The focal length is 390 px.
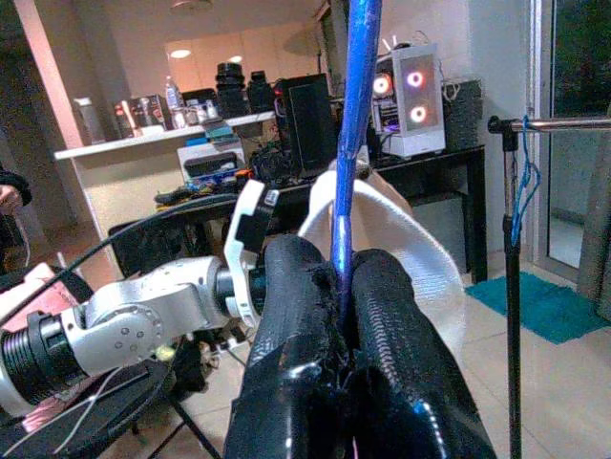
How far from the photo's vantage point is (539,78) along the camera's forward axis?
142.4 centimetres

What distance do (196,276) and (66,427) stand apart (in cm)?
84.2

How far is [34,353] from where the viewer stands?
0.277 metres

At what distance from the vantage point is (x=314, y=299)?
0.072 meters

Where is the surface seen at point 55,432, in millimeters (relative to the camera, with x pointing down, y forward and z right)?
(477, 880, -568)

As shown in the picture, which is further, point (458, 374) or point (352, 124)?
point (352, 124)

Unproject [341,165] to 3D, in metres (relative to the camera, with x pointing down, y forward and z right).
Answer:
(-0.014, 0.093, 0.009)

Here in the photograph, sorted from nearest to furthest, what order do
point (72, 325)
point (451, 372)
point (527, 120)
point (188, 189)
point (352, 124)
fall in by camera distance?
point (451, 372), point (352, 124), point (72, 325), point (527, 120), point (188, 189)

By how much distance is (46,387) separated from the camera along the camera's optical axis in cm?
28.2

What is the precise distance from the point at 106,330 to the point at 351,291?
27.0 cm

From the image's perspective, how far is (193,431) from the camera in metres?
1.103

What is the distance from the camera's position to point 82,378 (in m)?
0.298

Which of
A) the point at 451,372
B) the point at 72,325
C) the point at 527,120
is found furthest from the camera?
the point at 527,120

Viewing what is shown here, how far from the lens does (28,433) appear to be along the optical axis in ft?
2.905

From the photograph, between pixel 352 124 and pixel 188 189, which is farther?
pixel 188 189

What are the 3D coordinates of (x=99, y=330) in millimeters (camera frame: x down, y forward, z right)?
(79, 288, -153)

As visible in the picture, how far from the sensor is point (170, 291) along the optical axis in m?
0.308

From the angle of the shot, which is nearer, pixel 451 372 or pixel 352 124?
pixel 451 372

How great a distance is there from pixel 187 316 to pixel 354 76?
275 mm

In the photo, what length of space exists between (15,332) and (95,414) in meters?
0.771

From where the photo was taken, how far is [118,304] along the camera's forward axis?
0.296 m

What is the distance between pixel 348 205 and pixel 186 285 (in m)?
0.251
